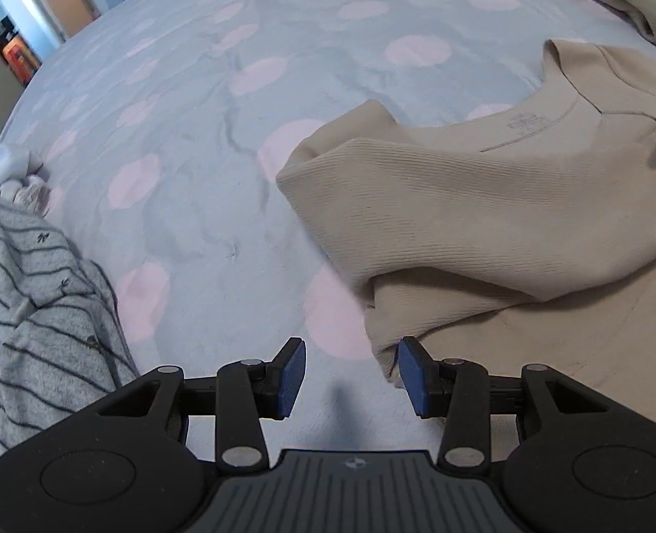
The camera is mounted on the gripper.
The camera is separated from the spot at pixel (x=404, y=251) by 7.4 in.
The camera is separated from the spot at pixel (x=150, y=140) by 15.1 in.
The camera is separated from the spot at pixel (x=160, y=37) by 22.5 in.
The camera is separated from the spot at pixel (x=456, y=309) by 7.5 in.
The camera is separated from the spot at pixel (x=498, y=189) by 7.8 in.
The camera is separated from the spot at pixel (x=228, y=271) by 10.4 in.
